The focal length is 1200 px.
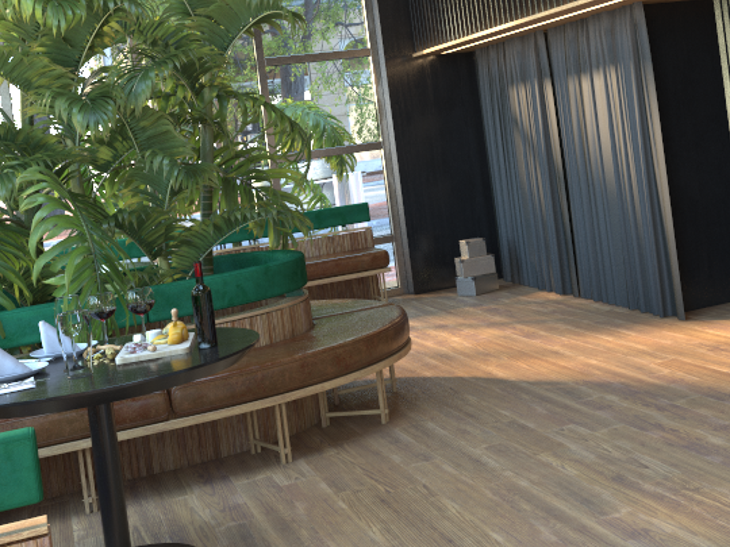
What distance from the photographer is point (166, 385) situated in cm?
401

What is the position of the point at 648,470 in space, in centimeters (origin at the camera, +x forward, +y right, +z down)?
(460, 108, 76)

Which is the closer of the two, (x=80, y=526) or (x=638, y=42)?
(x=80, y=526)

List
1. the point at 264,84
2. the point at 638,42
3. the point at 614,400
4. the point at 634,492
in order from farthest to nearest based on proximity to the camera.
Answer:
the point at 264,84 > the point at 638,42 > the point at 614,400 > the point at 634,492

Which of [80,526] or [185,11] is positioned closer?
[80,526]

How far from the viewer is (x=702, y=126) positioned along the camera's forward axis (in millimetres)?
7615

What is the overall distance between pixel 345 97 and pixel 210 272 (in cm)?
400

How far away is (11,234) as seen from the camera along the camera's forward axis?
6.11 metres

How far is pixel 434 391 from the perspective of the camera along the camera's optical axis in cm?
660

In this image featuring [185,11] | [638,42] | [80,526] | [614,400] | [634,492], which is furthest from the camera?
[638,42]

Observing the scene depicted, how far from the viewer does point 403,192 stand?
408 inches

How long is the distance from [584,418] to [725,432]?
78 cm

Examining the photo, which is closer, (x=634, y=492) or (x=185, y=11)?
(x=634, y=492)

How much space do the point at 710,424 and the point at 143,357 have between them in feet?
7.67

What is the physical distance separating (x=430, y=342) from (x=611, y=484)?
360 centimetres

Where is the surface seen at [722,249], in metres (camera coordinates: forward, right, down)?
(7.71, 2.34, -0.14)

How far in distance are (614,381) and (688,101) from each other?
2.36 metres

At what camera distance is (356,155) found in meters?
10.5

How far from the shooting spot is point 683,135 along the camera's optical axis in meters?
7.58

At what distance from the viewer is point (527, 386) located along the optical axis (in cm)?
633

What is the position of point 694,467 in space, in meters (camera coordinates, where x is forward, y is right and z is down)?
(4.53, 1.24, 0.74)

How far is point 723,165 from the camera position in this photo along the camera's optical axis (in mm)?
7680

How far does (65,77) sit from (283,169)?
141 centimetres
